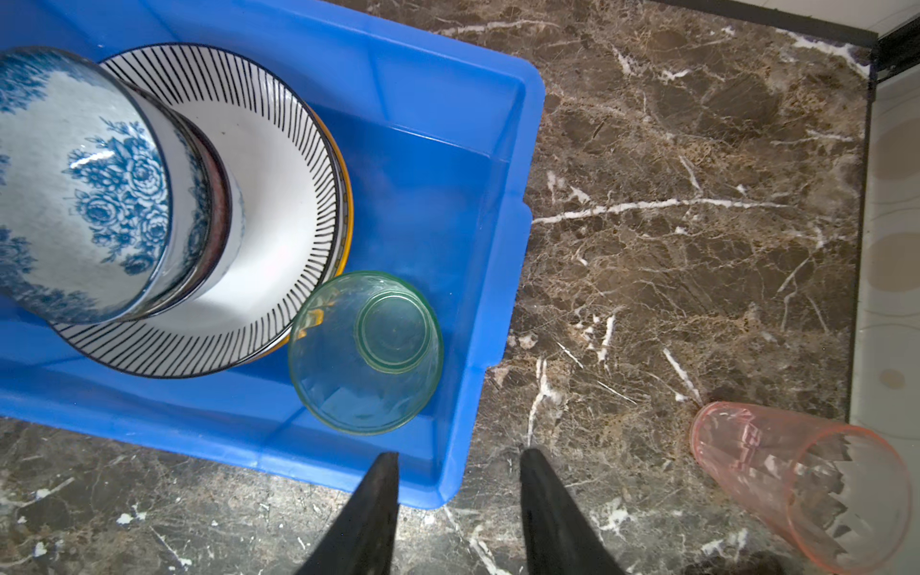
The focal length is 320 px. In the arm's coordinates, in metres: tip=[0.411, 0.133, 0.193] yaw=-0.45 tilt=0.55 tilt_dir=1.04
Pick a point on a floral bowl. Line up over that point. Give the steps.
Floral bowl: at (103, 180)
Spot straight below the gripper: (448, 386)
Error right in the image ≈ -0.203 m
Error up in the image ≈ 0.116 m
Image right, in the arm's axes = (cos(yaw), sin(yaw)) = (cos(-0.45), sin(-0.45)) = (0.900, -0.435)
Image up, in the arm's axes = (-sin(yaw), cos(yaw)) = (0.435, 0.900)
Move = error right × image right + error up × image up = -0.203 × (0.900, -0.435) + 0.116 × (0.435, 0.900) = (-0.132, 0.193) m
New position = tip + move = (0.411, 0.133) + (-0.132, 0.193) = (0.279, 0.326) m
Length of the move = √((-0.132)² + 0.193²) = 0.234 m
Lined up before the move (within 0.02 m)? 0.234 ≥ 0.02, so no
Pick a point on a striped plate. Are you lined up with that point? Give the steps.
Striped plate: at (273, 142)
Spot straight below the gripper: (448, 386)
Error right in the image ≈ -0.125 m
Error up in the image ≈ 0.158 m
Image right, in the arm's axes = (cos(yaw), sin(yaw)) = (cos(-0.45), sin(-0.45)) = (0.900, -0.435)
Image up, in the arm's axes = (-sin(yaw), cos(yaw)) = (0.435, 0.900)
Move = error right × image right + error up × image up = -0.125 × (0.900, -0.435) + 0.158 × (0.435, 0.900) = (-0.044, 0.197) m
New position = tip + move = (0.411, 0.133) + (-0.044, 0.197) = (0.367, 0.330) m
Length of the move = √((-0.044)² + 0.197²) = 0.202 m
Lined up (within 0.02 m)? 0.202 ≥ 0.02, so no
